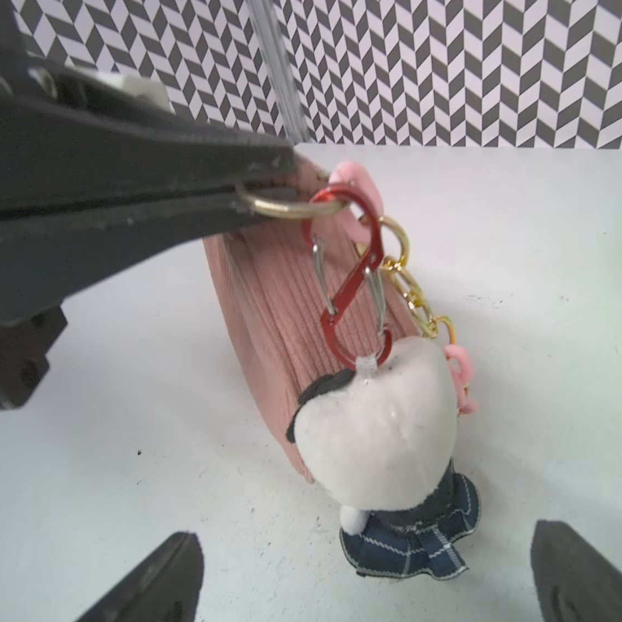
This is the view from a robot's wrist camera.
What distance lies between the small reddish clasp near (341, 350) and the tips of the gripper? Use a full sentence.
Answer: From the end effector fingertips to the small reddish clasp near (341, 350) it is 53 millimetres.
